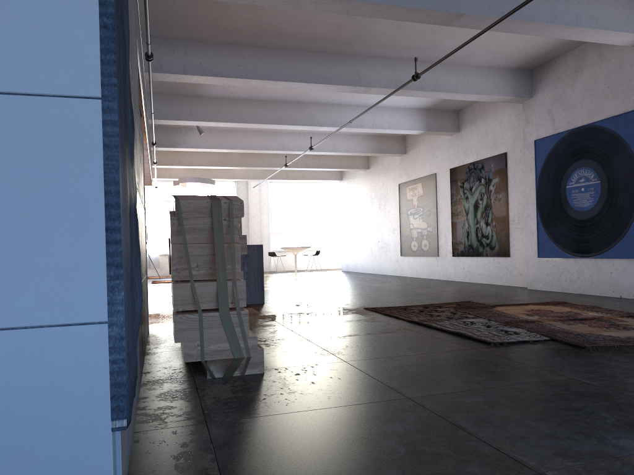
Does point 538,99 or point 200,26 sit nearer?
point 200,26

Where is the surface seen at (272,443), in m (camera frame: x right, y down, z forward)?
(-0.30, 0.85, 2.41)

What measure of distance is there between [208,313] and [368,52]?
646 centimetres

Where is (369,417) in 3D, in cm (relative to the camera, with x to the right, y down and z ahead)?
(15, 84, 274)

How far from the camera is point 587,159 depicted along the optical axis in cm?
864

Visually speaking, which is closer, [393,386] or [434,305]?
[393,386]

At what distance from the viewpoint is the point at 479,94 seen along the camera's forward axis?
9573 millimetres

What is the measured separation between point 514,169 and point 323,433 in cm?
932

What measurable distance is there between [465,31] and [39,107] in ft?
24.4

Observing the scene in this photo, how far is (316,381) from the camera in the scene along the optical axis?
3.53 meters

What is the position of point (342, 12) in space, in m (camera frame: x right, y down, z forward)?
(0.02, -2.63, 6.07)

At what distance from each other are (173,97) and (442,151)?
21.2 ft

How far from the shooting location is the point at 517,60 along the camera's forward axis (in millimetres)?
9321

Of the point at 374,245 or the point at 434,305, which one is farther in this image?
the point at 374,245

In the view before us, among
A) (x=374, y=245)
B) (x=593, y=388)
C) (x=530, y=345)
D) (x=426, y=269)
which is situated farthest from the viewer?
(x=374, y=245)

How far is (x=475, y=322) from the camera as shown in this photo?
5.79 metres

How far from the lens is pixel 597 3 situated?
22.3 ft

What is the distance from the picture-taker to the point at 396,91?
8488mm

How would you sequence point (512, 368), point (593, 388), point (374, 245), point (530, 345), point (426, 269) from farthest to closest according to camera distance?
point (374, 245) → point (426, 269) → point (530, 345) → point (512, 368) → point (593, 388)

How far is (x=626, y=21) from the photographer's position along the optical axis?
6925 millimetres

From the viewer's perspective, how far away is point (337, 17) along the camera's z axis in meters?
7.36

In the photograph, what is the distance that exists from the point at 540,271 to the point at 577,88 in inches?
124

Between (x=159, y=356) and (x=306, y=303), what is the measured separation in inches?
164
